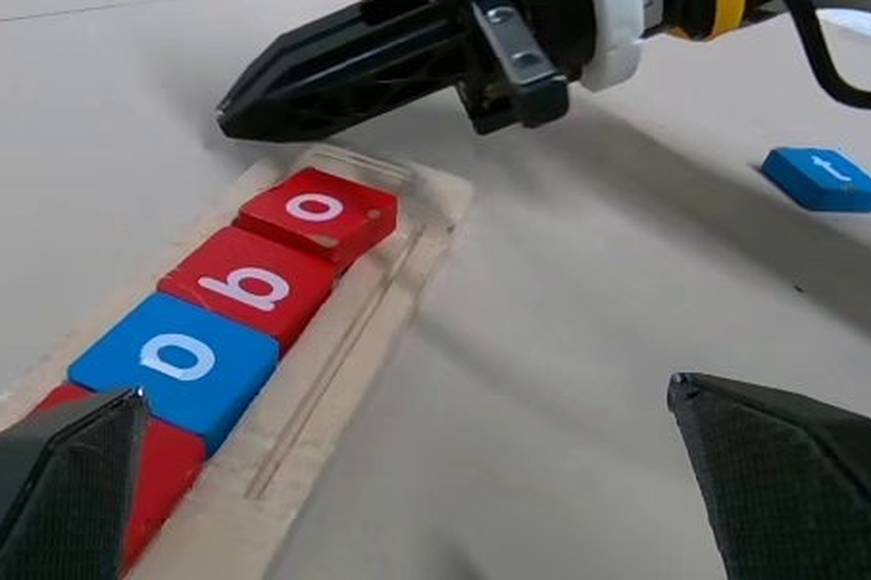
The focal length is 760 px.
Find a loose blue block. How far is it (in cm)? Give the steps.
Location: (821, 177)
Opposite edges: (779, 148), (865, 212)
Size in pixels = √((865 - 779)² + (212 - 148)²) = 107 px
True size ≈ 4.1 cm
Depth = focal length · true size / size in pixels = 760 · 4.1 / 107 = 29.1 cm
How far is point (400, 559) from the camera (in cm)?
14.7
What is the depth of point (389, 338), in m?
0.19
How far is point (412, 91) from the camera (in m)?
0.23
